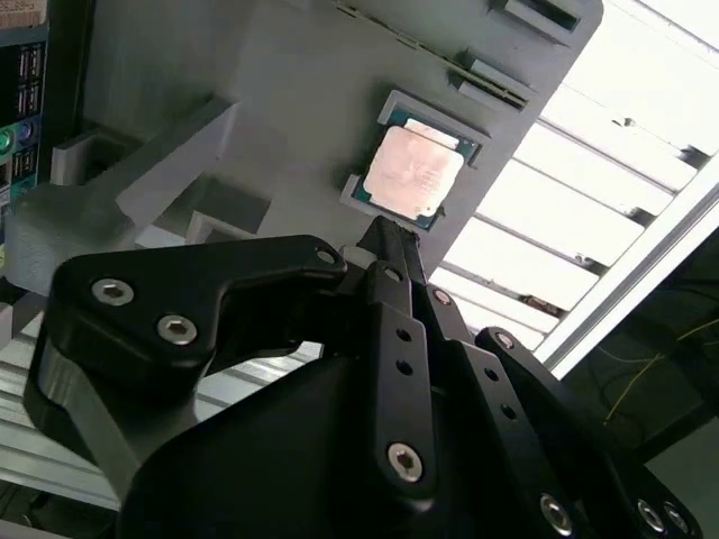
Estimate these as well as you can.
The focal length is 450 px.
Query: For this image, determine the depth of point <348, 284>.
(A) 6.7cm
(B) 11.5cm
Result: B
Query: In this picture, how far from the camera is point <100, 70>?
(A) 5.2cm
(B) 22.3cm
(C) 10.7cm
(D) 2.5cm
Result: B
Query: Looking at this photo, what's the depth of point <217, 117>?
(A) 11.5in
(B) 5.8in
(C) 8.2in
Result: C
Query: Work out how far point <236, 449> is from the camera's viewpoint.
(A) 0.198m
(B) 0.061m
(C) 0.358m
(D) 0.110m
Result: B
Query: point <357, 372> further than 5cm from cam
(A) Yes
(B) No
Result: A
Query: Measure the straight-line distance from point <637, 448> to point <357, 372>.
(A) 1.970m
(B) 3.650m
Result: A
